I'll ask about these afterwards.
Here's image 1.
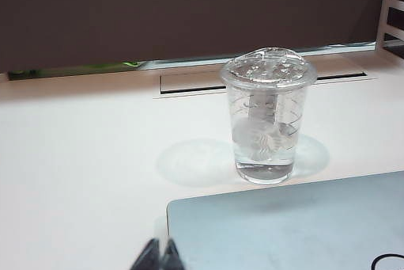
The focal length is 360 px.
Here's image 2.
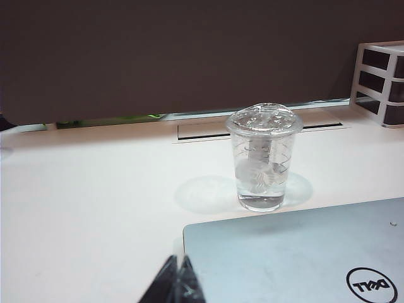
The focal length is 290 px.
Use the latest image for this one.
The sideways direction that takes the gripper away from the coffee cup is left.
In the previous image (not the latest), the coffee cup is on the right.
